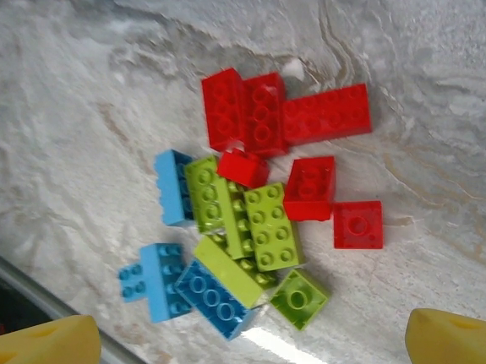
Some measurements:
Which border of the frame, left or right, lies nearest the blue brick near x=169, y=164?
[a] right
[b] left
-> [b]
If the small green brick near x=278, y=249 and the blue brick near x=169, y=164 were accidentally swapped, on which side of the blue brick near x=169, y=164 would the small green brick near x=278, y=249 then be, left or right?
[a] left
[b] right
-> [a]
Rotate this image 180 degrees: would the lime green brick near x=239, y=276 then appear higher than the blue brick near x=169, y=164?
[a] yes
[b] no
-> [a]
